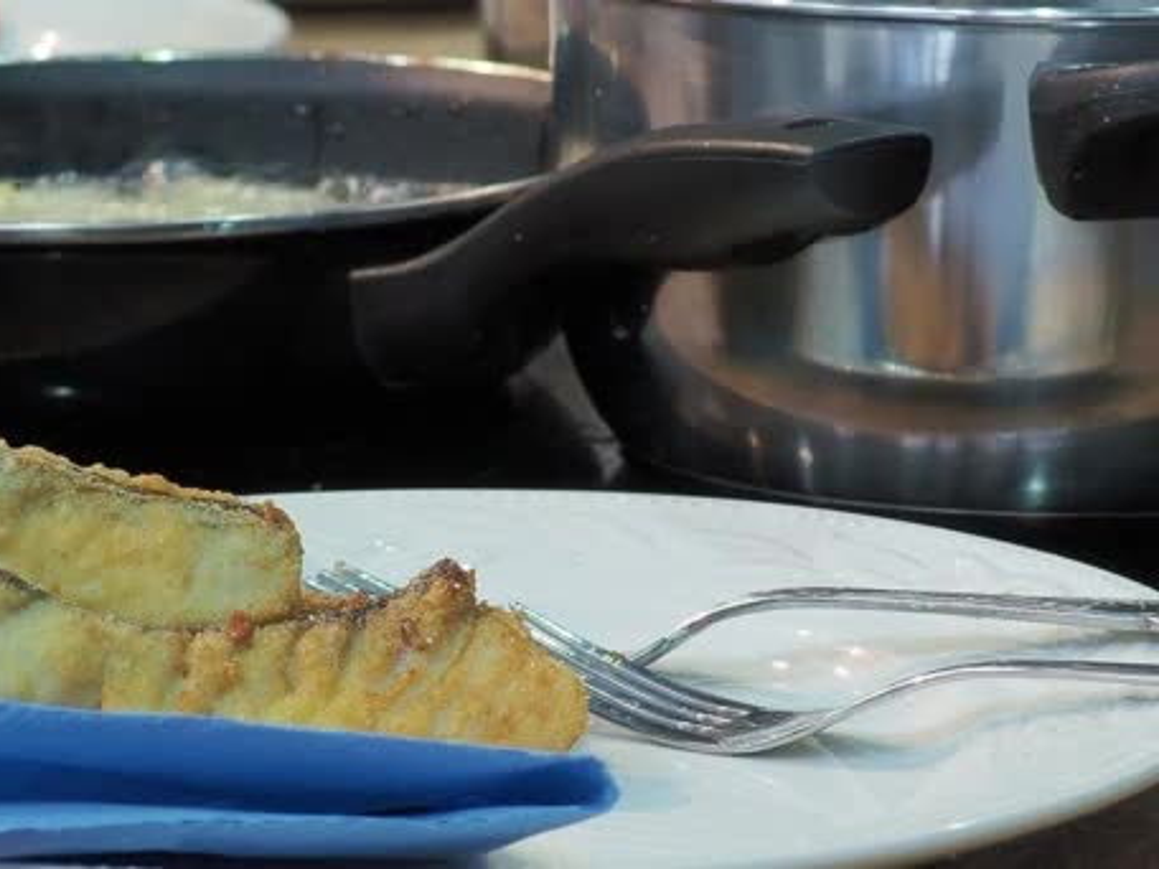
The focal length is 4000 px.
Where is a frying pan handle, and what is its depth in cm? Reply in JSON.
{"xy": [631, 229], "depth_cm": 113.1}
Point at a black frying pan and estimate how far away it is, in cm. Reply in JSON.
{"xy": [318, 262], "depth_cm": 123.9}
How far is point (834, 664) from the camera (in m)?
0.99
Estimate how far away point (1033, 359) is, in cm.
112.1
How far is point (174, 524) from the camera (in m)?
0.93
